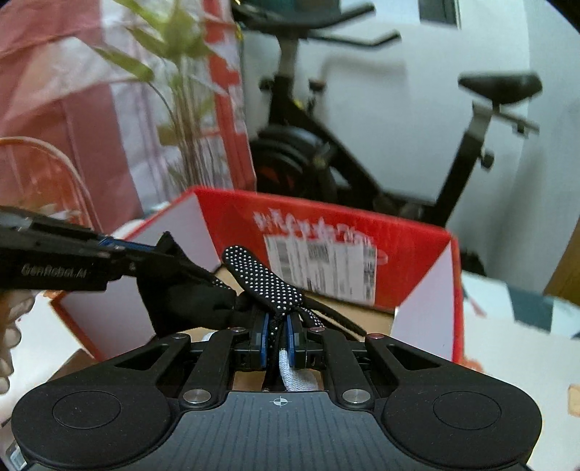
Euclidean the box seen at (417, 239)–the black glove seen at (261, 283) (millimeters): 158
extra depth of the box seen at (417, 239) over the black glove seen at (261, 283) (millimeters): 69
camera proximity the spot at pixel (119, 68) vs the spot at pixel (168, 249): spot at pixel (168, 249)
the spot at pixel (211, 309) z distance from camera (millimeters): 186
